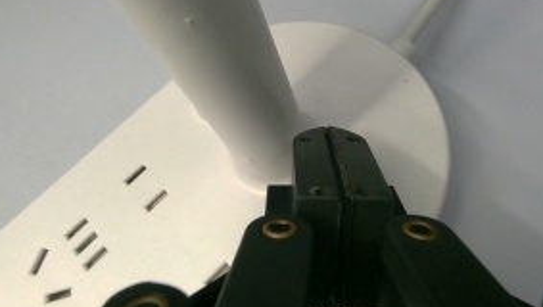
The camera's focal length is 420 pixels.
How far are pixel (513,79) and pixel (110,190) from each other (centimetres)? 14.4 cm
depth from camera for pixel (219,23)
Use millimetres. 66 mm
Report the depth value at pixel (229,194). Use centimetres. 12.3 cm
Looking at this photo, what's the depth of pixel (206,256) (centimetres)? 11.7 cm
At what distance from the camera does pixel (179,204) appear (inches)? 4.9 in
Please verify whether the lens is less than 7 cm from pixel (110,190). no
